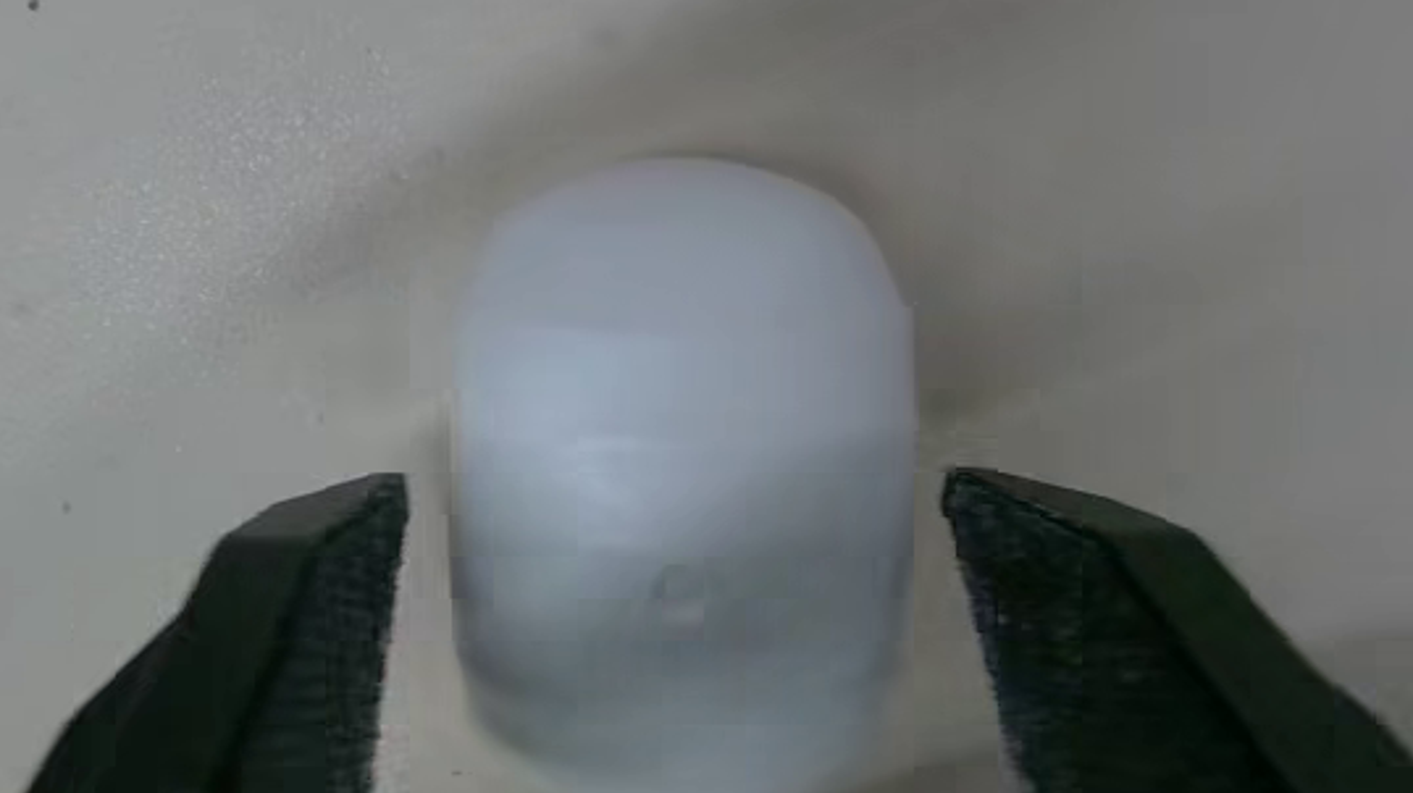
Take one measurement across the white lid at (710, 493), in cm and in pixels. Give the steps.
Real size: about 4.1 cm
Endpoints: (453, 493), (912, 493)
Size in the image = 912 - 453 = 459 px
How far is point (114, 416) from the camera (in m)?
0.11
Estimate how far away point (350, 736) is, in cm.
8.1
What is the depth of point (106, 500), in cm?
11.5
